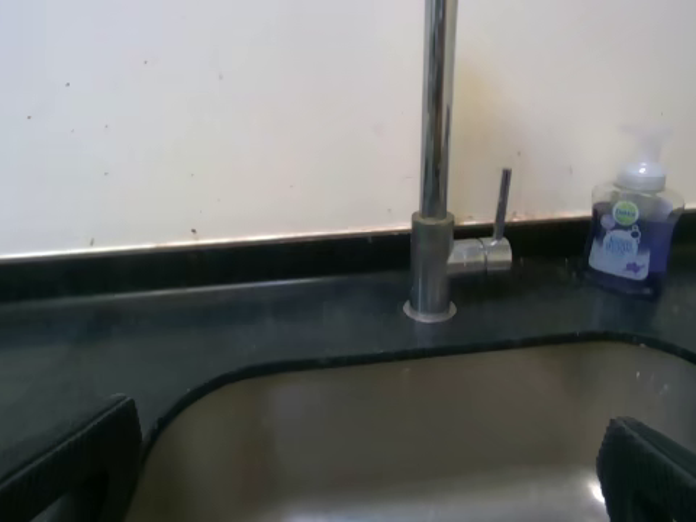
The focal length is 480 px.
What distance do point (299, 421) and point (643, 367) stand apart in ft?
0.78

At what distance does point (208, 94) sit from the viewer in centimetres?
42.9

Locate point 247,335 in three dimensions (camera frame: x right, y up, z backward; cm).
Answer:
(-7.8, -5.8, -37.3)

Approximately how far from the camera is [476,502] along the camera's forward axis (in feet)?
0.89

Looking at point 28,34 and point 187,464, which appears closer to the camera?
point 187,464

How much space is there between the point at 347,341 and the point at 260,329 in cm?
7.2

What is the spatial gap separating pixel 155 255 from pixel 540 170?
0.37 m

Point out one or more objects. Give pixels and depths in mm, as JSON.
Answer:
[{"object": "faucet", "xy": [437, 161], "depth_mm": 340}, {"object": "soap bottle", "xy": [628, 234], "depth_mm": 373}]

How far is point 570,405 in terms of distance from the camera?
11.90 inches

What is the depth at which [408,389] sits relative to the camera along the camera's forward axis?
31.1 cm

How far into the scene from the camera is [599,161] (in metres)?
0.45

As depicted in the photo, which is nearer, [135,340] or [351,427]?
[351,427]

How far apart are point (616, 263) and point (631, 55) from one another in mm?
191

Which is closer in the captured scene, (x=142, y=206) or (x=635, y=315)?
(x=635, y=315)

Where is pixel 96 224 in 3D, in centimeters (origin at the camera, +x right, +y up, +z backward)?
(-24.2, 3.6, -46.7)

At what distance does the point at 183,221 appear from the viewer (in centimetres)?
46.5

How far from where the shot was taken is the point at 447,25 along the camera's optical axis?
1.003 feet

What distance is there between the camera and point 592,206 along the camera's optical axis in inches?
17.30
